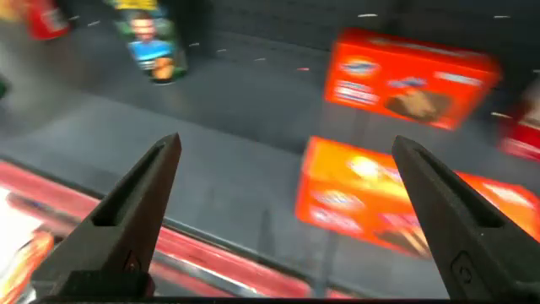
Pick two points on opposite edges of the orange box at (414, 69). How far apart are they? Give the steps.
Real size ~ 10.5 cm
Edges: (404, 118), (420, 42)
Apparent size = sqrt((420 - 404)**2 + (118 - 42)**2) = 78 px
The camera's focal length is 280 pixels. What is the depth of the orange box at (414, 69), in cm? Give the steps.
Distance from the camera = focal length * real size / apparent size = 280 * 10.5 / 78 = 37.7 cm
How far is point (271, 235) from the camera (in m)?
0.304
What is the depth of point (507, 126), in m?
0.401
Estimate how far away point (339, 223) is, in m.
0.285
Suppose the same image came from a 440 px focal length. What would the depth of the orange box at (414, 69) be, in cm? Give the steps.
Distance from the camera = focal length * real size / apparent size = 440 * 10.5 / 78 = 59.2 cm
